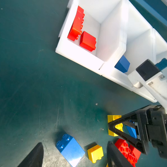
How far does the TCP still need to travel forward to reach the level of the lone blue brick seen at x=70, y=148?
36 millimeters
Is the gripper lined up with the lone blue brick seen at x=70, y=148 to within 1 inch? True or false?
false
